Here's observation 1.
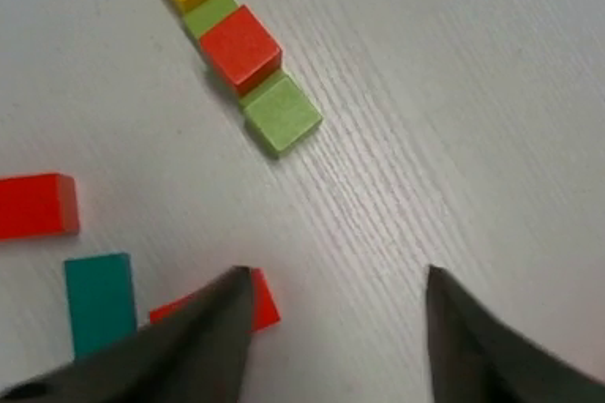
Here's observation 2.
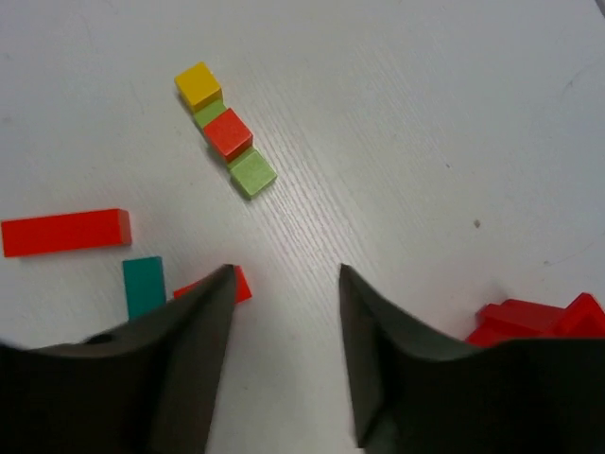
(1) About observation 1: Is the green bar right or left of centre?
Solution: Left.
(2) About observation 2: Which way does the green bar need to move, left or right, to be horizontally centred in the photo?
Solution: Right.
